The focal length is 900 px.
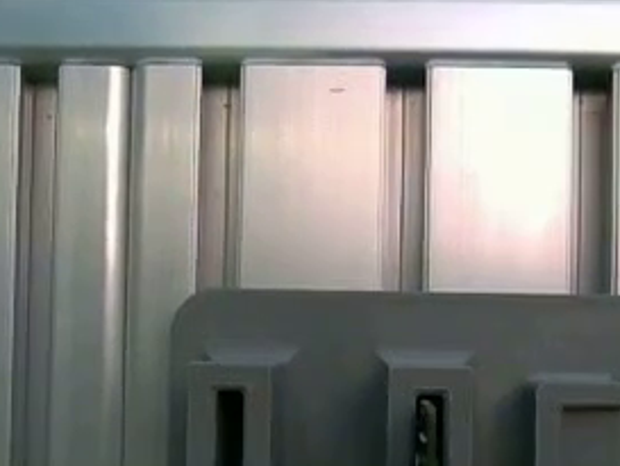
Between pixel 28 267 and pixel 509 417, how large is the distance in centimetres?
10.6

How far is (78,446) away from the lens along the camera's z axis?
0.189 meters

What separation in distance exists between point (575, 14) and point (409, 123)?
0.042 metres

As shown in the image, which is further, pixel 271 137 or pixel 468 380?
pixel 271 137

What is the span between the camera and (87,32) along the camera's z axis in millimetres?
199

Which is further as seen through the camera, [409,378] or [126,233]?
[126,233]

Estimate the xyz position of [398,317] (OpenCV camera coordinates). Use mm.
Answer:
(18, 17, 182)

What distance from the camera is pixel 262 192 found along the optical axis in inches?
7.58

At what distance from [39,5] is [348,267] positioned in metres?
0.087

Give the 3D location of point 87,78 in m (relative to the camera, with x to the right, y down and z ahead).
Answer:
(-0.047, -0.033, 0.199)

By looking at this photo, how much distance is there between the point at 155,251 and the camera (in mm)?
193

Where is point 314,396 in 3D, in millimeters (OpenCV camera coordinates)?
(1, 33, 182)

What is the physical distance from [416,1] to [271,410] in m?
0.092

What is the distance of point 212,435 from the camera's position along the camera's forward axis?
0.536 ft

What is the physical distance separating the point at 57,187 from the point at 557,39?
111 millimetres

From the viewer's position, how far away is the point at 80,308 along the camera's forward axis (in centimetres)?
19.3

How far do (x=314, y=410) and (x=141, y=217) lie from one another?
0.055 m

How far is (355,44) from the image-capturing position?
19.5 centimetres

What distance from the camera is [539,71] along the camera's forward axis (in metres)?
0.192

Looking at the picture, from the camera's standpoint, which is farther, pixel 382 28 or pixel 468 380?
pixel 382 28

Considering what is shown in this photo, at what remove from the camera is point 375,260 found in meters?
0.190
